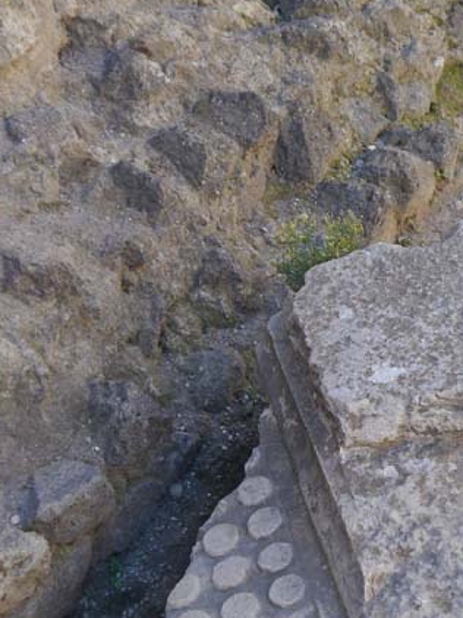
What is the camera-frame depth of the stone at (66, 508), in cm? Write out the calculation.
Edges: (28, 503), (115, 503)
Actual size across the view ≈ 13.6 cm
Size in the image = 115 − 28 = 87 px
Focal length ≈ 1210 px
Depth = focal length × actual size / size in the image = 1210 × 13.6 / 87 = 189.1 cm
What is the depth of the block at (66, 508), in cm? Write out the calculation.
Edges: (28, 503), (115, 503)
Actual size across the view ≈ 13.6 cm
Size in the image = 115 − 28 = 87 px
Depth = focal length × actual size / size in the image = 1210 × 13.6 / 87 = 189.1 cm
